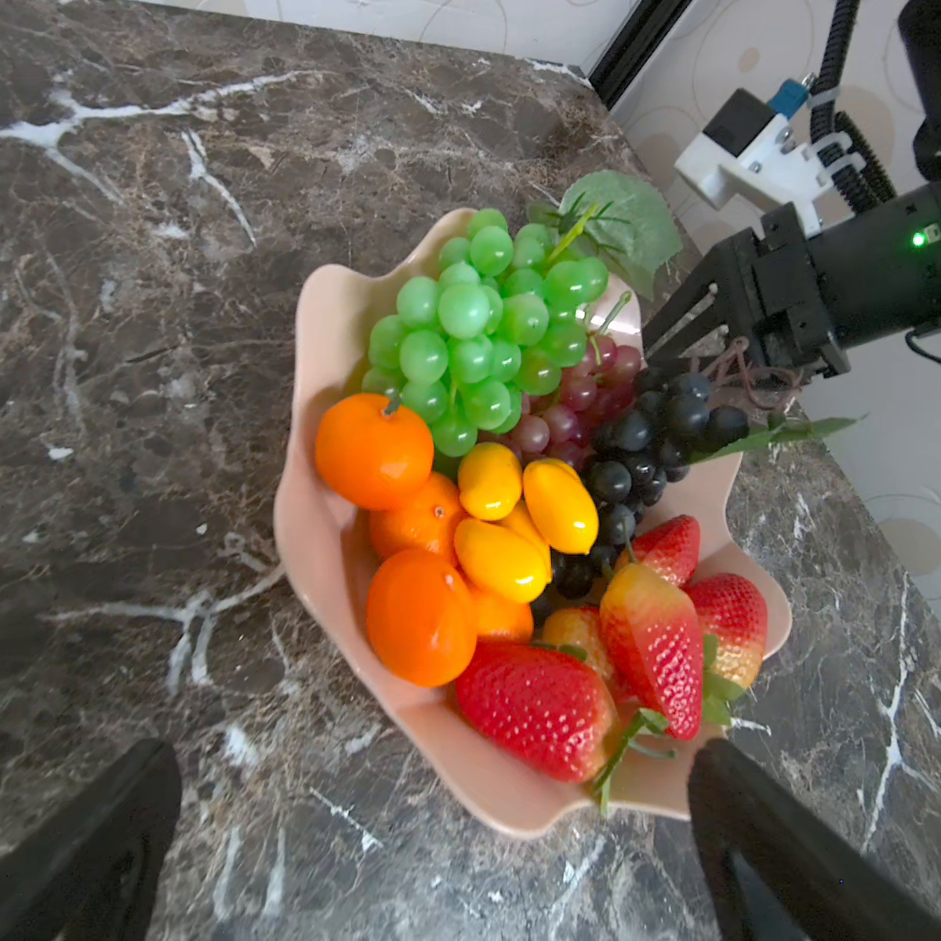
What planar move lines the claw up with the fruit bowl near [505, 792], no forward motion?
0.9in to the right, 2.7in down
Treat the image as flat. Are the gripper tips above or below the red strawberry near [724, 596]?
below
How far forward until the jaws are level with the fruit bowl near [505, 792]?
1.6in
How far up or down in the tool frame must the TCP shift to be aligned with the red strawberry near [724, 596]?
2.5in down
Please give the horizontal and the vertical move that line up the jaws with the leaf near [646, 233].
4.0in to the right, 2.8in up
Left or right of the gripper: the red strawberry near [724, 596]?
right
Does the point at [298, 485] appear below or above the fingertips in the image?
above
